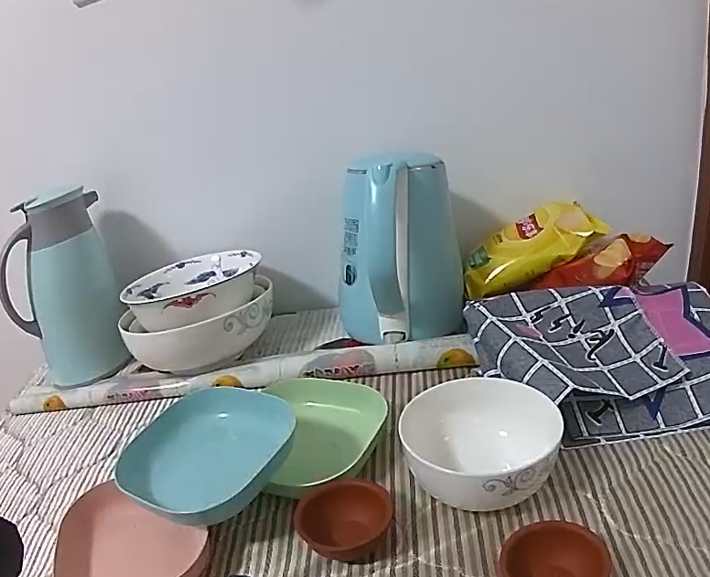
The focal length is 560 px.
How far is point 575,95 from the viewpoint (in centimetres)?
66.9

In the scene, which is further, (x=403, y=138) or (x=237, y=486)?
(x=403, y=138)

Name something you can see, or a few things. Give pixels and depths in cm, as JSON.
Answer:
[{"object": "green plate", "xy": [336, 431], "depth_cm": 51.3}, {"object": "blue plate", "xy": [203, 454], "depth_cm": 45.3}, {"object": "white bowl", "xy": [482, 440], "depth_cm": 43.8}, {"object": "pink plate", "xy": [125, 554], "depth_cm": 39.9}]

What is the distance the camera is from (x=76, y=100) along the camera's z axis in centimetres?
70.0

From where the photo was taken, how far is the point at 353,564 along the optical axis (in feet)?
1.20

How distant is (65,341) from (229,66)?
1.285 ft

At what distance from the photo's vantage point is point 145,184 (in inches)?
29.13

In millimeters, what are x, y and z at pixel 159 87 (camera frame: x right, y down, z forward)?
(-272, -276, 695)

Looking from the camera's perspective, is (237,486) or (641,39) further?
(641,39)

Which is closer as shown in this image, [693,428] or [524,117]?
[693,428]

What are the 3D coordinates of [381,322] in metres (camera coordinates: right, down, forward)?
(0.029, 0.037, 0.612)

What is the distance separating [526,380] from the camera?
45.3 cm

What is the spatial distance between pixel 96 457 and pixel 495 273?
1.605 ft

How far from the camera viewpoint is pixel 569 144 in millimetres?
692

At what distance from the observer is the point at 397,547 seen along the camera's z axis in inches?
14.72

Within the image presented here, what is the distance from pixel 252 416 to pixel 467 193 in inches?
16.38

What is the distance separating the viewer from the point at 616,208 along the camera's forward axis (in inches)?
28.17

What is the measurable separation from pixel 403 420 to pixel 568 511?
145 millimetres
